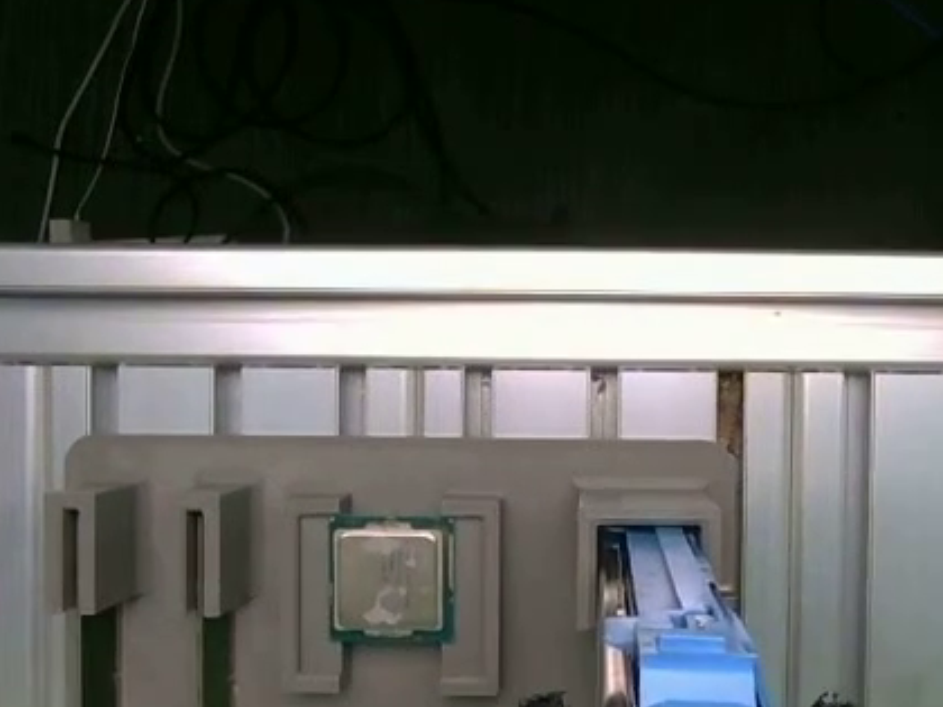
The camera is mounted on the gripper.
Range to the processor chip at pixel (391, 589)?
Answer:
Looks like 26.1 centimeters.
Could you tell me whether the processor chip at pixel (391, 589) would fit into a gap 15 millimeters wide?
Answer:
No.
